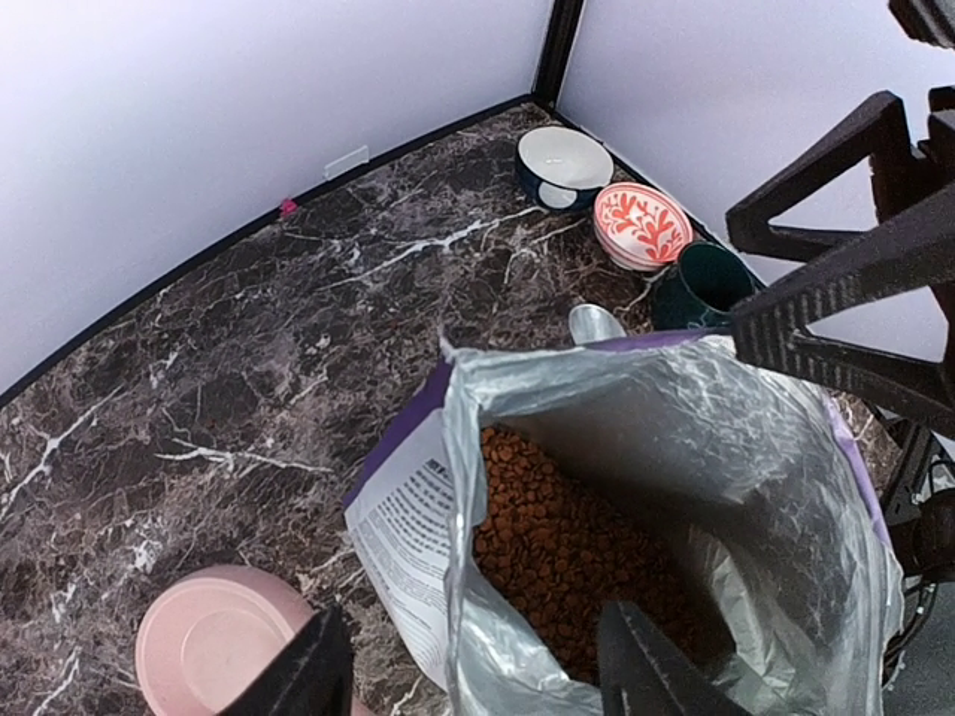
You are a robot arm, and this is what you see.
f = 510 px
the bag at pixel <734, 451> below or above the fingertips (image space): above
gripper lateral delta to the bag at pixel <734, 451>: right 100 mm
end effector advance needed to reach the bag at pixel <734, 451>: 83 mm
